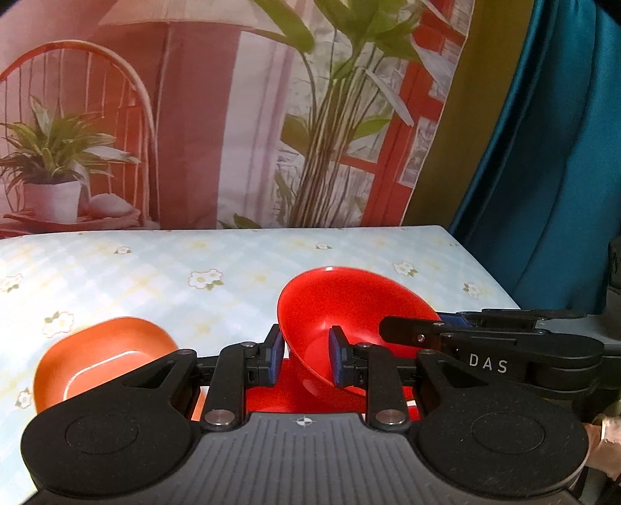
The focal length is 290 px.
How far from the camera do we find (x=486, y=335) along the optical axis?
4.70 inches

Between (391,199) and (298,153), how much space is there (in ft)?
0.731

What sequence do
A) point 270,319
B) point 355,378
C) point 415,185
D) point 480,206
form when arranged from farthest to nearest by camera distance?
1. point 480,206
2. point 415,185
3. point 270,319
4. point 355,378

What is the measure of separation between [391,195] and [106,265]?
527 millimetres

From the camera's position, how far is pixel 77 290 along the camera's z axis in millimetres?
282

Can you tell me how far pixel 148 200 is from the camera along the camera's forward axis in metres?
0.453

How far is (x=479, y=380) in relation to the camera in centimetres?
6.9

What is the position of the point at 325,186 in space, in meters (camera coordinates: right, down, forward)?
(0.038, -0.141, 0.526)

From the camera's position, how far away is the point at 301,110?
42.4 cm

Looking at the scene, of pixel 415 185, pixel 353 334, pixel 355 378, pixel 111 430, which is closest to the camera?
pixel 111 430

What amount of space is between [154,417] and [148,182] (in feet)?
1.560

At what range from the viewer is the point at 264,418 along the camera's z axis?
61 mm

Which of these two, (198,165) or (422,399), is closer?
(422,399)

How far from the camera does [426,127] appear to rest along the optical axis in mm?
486

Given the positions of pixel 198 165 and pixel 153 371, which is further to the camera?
pixel 198 165

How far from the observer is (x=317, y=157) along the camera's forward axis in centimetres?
48.3

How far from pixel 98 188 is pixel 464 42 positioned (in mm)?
724

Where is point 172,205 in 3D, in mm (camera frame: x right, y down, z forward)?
(-234, -102, 476)

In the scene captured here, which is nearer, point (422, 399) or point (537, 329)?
point (422, 399)

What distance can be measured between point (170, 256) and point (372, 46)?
0.449 meters

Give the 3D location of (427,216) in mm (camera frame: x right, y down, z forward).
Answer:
(301, -112, 661)

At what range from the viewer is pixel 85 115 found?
31.5 centimetres

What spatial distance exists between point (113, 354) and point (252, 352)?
19.2cm
